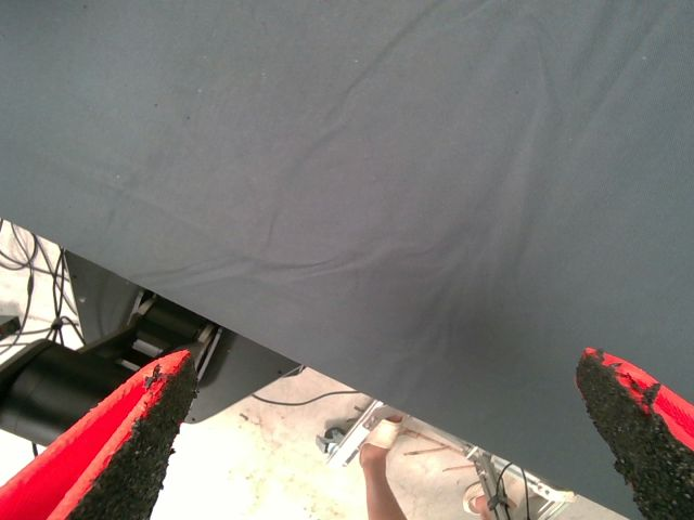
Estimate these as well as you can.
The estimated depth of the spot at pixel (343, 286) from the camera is 34 centimetres.
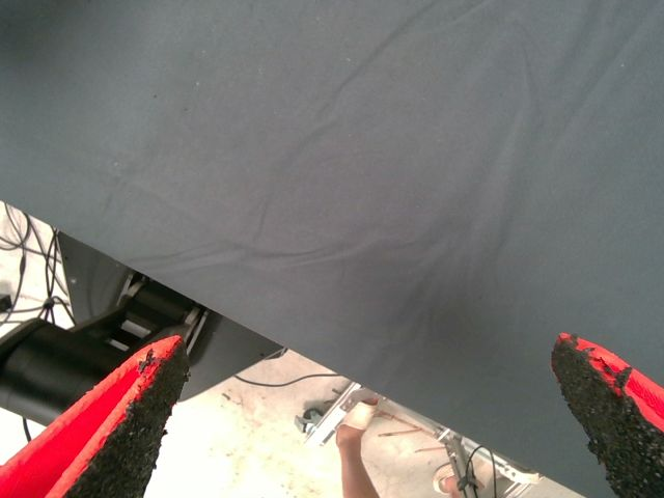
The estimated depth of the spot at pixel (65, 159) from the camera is 31 centimetres.
